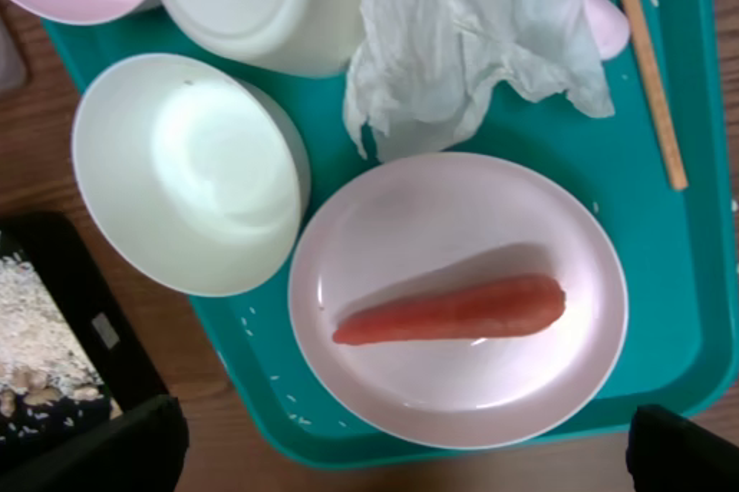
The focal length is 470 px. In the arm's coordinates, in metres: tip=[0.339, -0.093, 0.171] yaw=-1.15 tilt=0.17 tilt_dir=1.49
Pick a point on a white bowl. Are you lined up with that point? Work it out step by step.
White bowl: at (193, 162)
Where the gripper would land: (455, 206)
Gap right in the image ≈ -0.151 m
Gap up in the image ≈ 0.018 m
Image right, in the arm's axes = (cos(yaw), sin(yaw)) = (cos(-1.15), sin(-1.15)) = (0.408, -0.913)
Image up, in the arm's axes = (-sin(yaw), cos(yaw)) = (0.913, 0.408)
Move = gap right * image right + gap up * image up = -0.151 * (0.408, -0.913) + 0.018 * (0.913, 0.408) = (-0.045, 0.145) m
Goal = tip + move = (0.339, -0.093) + (-0.045, 0.145) = (0.294, 0.052) m
Length of the move = sqrt((-0.045)^2 + 0.145^2) = 0.152 m
Lined up (within 0.02 m)? 0.152 >= 0.02, so no
